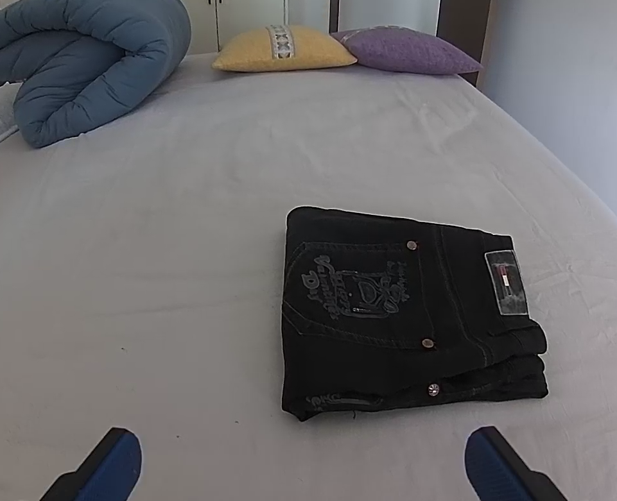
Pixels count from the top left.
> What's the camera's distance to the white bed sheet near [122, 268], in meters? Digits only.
0.444
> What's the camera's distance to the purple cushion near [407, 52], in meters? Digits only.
1.151
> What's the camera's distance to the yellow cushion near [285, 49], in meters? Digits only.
1.118
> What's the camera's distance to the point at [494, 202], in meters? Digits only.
0.567
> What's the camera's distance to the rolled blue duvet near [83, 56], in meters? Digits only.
0.831
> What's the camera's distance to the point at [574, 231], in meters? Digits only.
0.515
